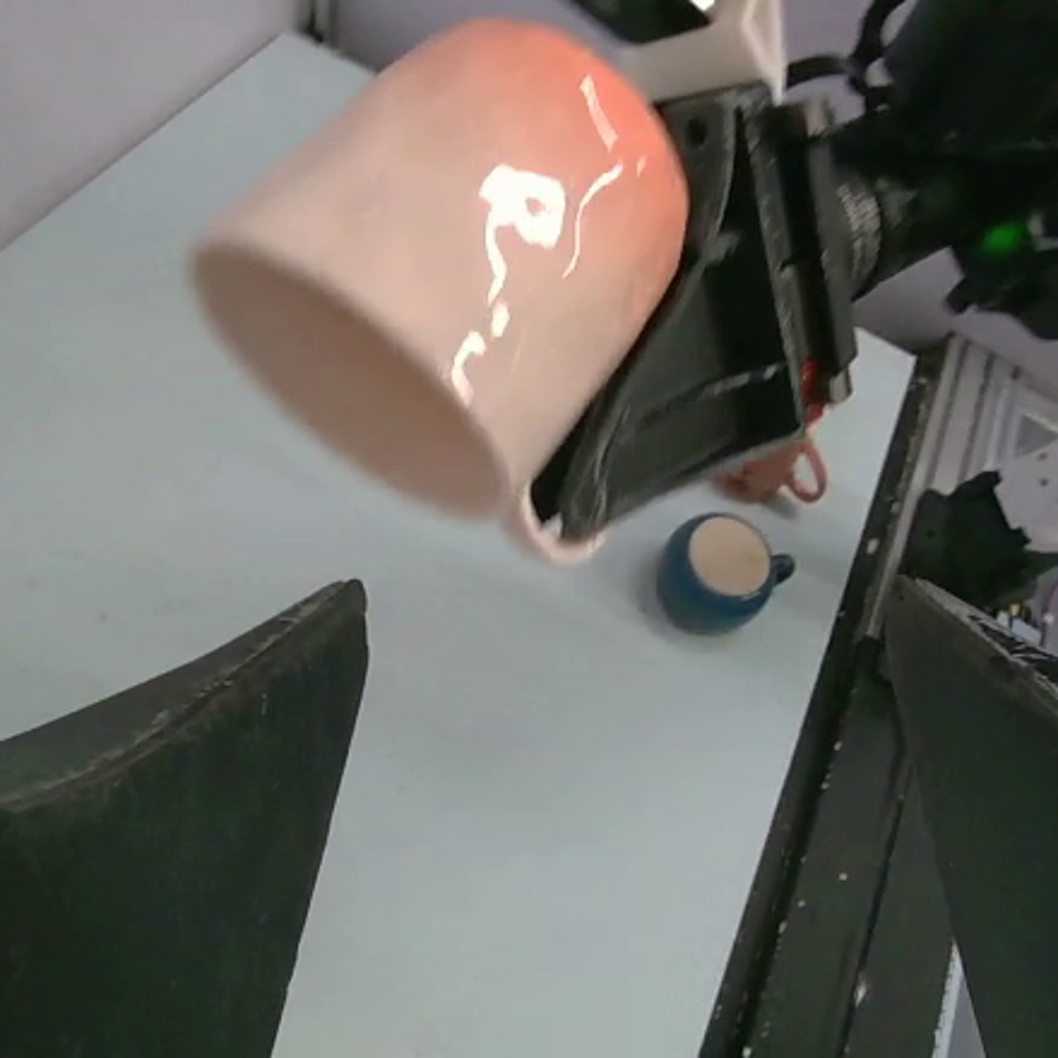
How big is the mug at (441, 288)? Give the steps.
Physical span ≈ 11.4 cm
Opposite edges: (363, 469), (555, 30)
Apparent span = √((555 − 363)² + (469 − 30)²) = 479 px
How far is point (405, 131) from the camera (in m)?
0.195
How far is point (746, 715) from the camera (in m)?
0.688
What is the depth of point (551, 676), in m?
0.659
